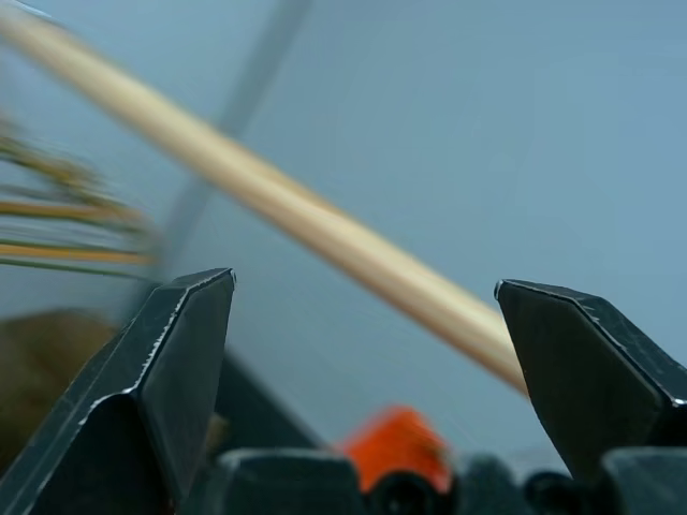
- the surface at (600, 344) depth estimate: 0.07m
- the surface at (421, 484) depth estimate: 0.06m
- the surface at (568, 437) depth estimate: 0.07m
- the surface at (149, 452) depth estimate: 0.06m
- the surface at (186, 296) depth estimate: 0.08m
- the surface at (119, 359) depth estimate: 0.06m
